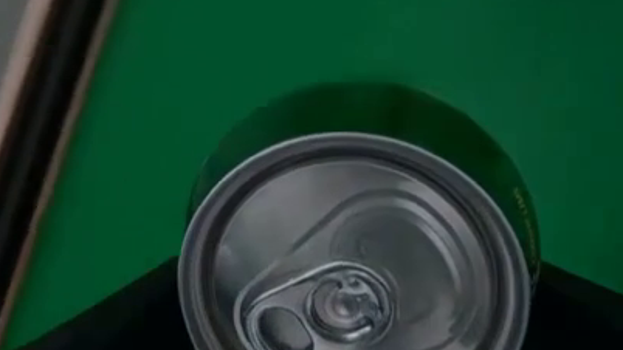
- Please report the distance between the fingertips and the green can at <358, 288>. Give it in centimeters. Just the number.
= 2.8
